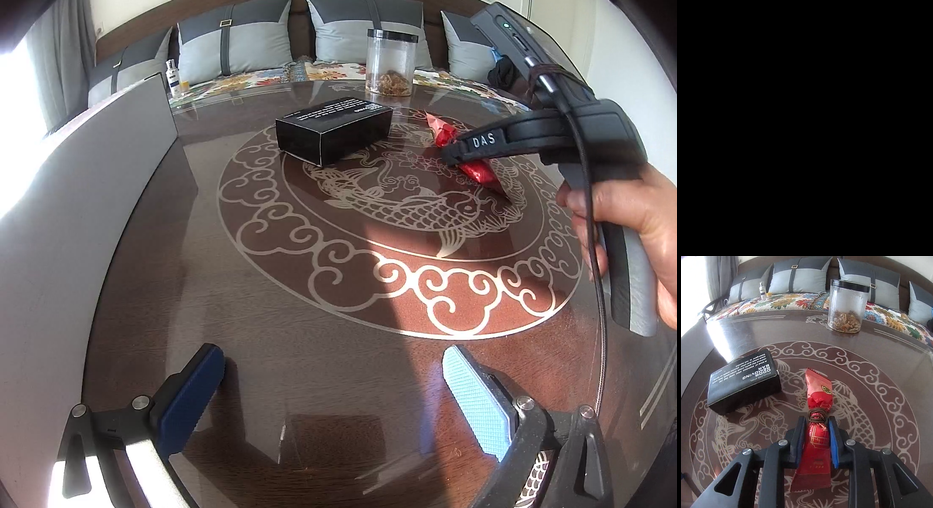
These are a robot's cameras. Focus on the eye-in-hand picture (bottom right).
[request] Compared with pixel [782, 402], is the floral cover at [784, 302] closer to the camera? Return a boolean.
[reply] False
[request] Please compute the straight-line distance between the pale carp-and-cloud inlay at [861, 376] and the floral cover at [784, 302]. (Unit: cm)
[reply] About 72.3 cm.
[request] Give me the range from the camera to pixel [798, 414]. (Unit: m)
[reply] About 0.135 m.
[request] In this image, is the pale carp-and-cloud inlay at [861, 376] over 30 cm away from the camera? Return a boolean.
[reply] False
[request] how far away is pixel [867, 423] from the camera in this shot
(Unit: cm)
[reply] About 12.2 cm.
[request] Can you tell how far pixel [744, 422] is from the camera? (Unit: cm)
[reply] About 13.0 cm.
